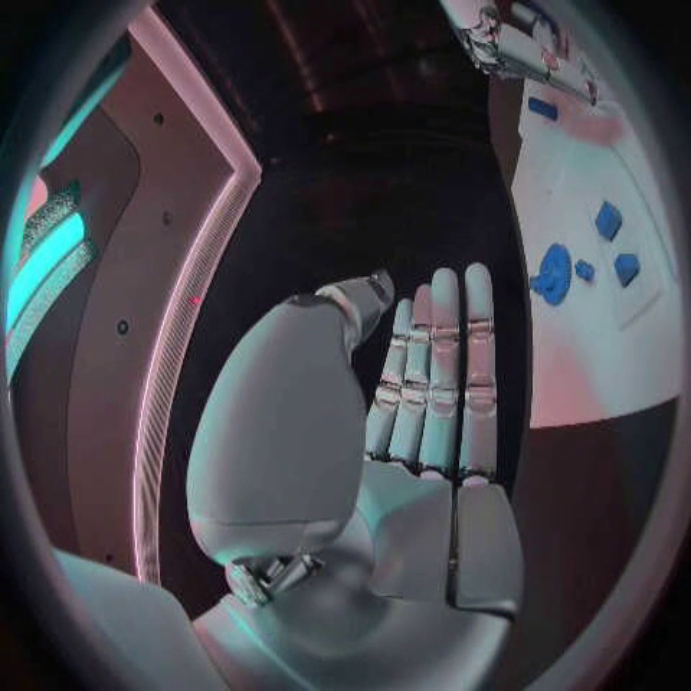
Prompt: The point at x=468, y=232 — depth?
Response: Approximately 0.714m

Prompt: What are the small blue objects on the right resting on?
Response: a white surface

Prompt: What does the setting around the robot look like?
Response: It is a dim area with a white work surface on one side and a glowing pinkish light strip on the other.

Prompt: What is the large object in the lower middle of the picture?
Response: a robotic hand

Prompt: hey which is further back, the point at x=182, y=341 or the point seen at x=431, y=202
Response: The point at x=182, y=341

